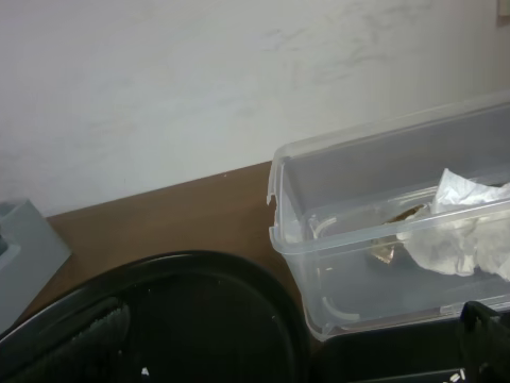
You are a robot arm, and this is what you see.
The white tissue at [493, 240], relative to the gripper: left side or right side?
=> right
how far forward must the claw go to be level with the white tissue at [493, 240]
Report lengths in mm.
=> 157
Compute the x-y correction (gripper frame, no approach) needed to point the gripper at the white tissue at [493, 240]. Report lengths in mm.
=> 157 right and 76 down
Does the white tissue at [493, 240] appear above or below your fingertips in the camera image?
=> above
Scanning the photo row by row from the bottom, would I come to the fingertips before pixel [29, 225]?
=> yes
